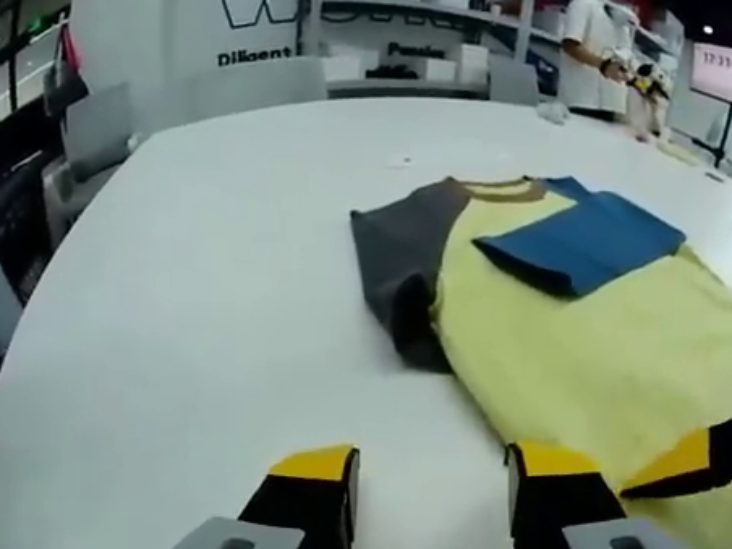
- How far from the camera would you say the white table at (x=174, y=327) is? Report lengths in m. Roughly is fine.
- It's about 0.20 metres away.
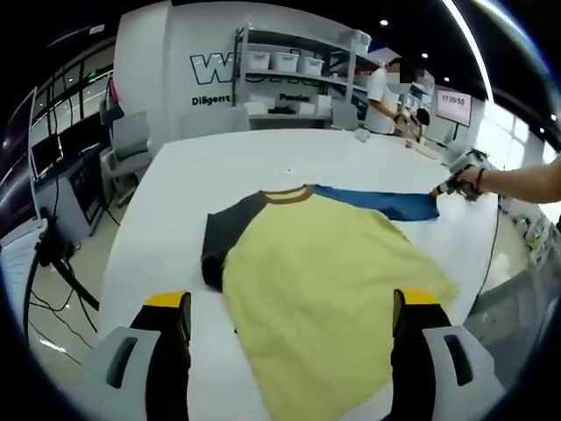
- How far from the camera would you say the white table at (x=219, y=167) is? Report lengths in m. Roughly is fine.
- It's about 0.56 metres away.
